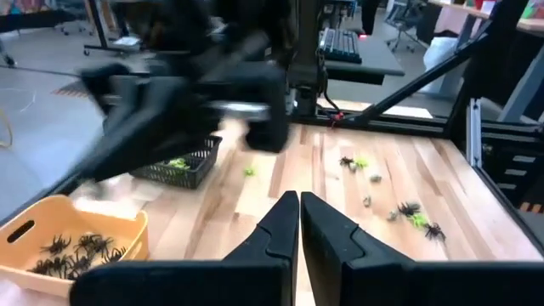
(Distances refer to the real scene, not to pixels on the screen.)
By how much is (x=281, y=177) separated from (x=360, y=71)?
57.3cm

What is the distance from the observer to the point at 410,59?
392.8cm

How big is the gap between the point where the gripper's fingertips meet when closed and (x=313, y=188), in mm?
383

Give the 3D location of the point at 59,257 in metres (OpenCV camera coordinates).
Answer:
(-0.270, 0.129, 0.342)

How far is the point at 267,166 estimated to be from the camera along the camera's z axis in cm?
53.5

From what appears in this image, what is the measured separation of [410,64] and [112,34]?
4.33m

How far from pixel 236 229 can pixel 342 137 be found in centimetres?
35.4

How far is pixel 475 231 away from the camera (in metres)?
0.42

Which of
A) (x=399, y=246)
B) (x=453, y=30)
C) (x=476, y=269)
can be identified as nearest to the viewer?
(x=476, y=269)

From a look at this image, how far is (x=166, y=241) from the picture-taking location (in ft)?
1.24

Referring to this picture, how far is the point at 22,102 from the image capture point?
2564 millimetres

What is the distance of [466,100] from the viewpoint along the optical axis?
1.969 ft

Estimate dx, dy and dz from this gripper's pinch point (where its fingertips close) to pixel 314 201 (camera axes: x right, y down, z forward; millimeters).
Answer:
(4, -3, -14)

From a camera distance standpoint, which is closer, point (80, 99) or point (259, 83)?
point (259, 83)

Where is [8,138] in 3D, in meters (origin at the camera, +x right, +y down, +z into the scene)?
(-2.000, -0.131, 2.054)

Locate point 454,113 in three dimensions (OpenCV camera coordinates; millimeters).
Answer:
(414, -97, 628)

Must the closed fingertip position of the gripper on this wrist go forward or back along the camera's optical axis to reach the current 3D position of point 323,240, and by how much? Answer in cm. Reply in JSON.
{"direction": "back", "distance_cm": 3.7}

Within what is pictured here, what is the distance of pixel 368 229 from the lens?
0.41 m

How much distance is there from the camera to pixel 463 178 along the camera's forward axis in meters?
0.53

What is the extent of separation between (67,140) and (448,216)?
2478 millimetres

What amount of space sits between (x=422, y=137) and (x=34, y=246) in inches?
29.39

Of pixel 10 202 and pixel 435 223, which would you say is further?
pixel 10 202

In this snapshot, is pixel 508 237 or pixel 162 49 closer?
pixel 162 49

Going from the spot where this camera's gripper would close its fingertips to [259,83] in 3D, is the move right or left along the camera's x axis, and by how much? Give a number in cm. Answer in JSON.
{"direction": "left", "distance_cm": 1.9}

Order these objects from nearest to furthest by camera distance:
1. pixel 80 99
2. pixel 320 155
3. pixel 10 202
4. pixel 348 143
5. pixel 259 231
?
pixel 259 231, pixel 320 155, pixel 348 143, pixel 10 202, pixel 80 99

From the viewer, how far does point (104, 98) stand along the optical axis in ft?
0.72

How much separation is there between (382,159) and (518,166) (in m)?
0.36
